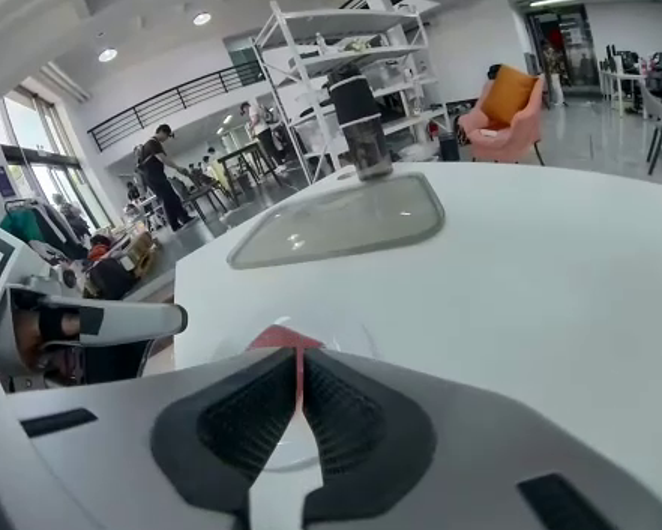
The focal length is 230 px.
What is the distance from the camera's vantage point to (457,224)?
0.900 ft

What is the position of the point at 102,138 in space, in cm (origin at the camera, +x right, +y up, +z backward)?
(-536.8, 287.6, -327.4)

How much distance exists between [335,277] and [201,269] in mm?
304

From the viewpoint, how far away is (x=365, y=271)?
0.873 feet

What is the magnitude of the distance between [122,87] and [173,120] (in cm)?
154.3

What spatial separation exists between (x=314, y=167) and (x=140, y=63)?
534.7cm

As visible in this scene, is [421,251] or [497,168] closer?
[421,251]

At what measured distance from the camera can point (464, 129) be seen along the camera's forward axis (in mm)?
1697

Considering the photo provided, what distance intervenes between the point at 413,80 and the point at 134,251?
3.75 meters

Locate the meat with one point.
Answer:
(281,341)

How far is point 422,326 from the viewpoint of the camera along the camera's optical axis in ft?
0.61

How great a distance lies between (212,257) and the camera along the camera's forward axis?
0.46m

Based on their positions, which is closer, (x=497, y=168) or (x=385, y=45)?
(x=497, y=168)

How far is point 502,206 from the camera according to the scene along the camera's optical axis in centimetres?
26.9

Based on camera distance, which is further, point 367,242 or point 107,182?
point 107,182

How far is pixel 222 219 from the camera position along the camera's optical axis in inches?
107.51

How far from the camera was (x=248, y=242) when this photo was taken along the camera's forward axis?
17.43 inches

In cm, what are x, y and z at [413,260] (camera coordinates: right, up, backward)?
(9.3, 0.4, -25.3)
